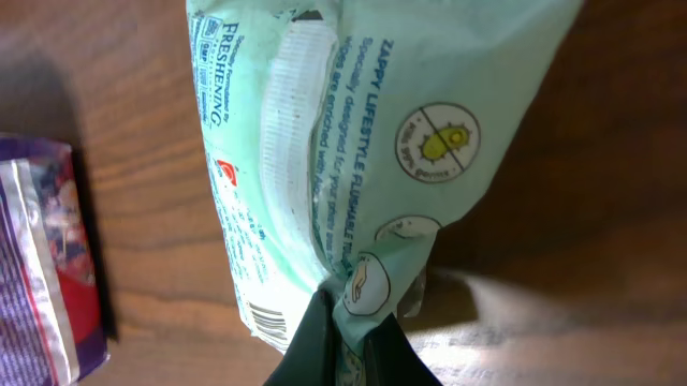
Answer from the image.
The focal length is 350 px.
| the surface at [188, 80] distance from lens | 12.5 centimeters |
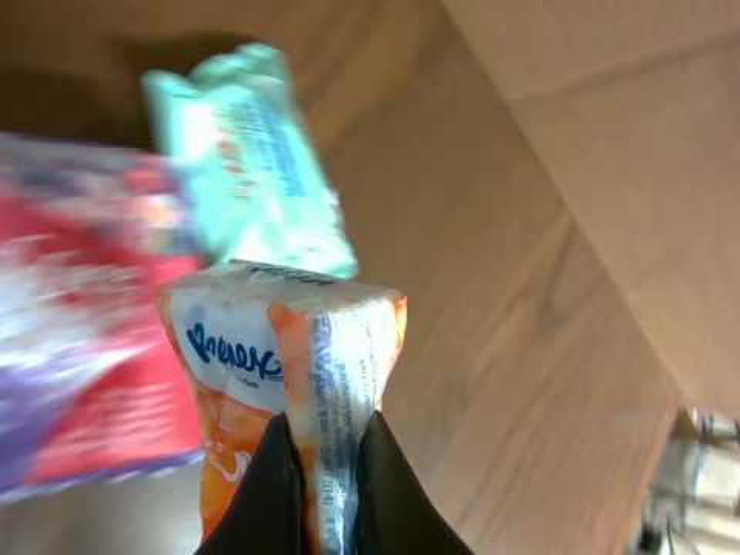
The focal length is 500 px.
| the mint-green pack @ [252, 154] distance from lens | 22.9 centimeters |
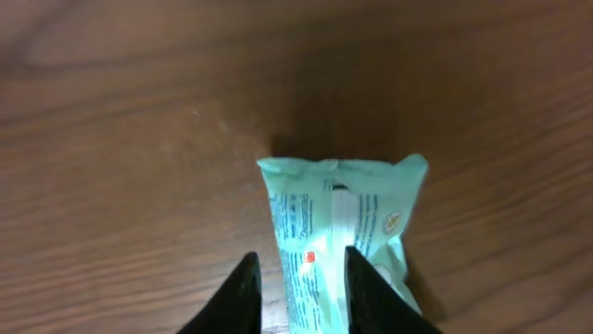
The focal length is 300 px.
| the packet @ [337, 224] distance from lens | 14.1 centimeters |
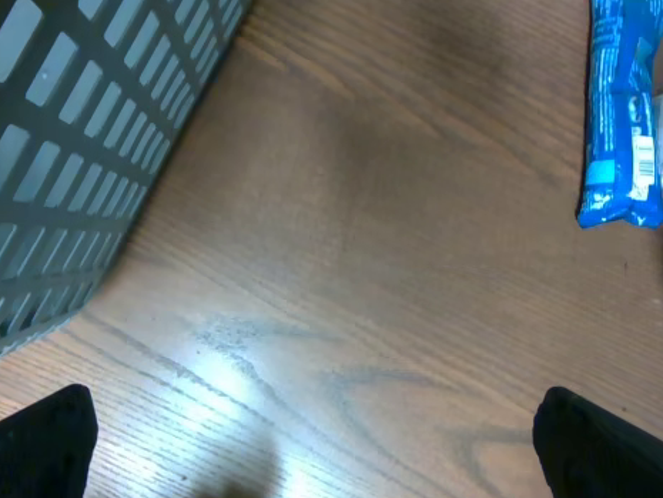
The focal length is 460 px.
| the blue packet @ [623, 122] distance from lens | 35.9 centimeters |
